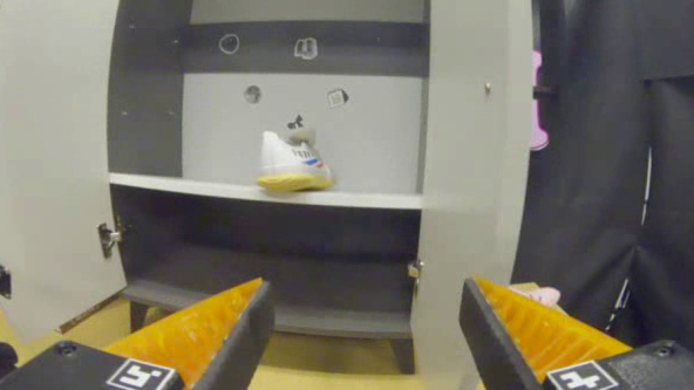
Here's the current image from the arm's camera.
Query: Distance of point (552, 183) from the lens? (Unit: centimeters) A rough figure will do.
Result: 97 centimeters from the camera.
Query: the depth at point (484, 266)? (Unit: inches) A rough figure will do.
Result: About 9 inches from the camera.
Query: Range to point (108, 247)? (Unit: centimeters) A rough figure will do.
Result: 50 centimeters.
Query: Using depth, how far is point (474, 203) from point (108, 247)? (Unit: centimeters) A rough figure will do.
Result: 53 centimeters or so.
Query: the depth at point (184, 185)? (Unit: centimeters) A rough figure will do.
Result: 50 centimeters.
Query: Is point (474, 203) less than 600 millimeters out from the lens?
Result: Yes.
